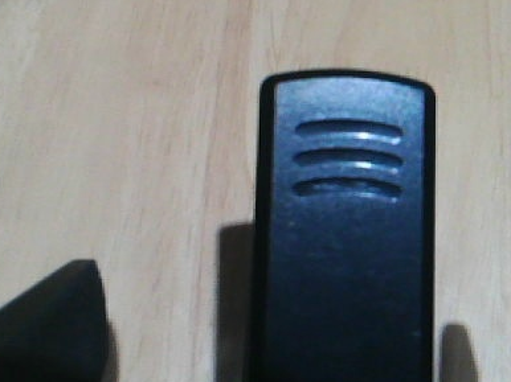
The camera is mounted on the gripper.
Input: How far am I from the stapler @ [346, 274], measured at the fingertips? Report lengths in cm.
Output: 1.3 centimetres
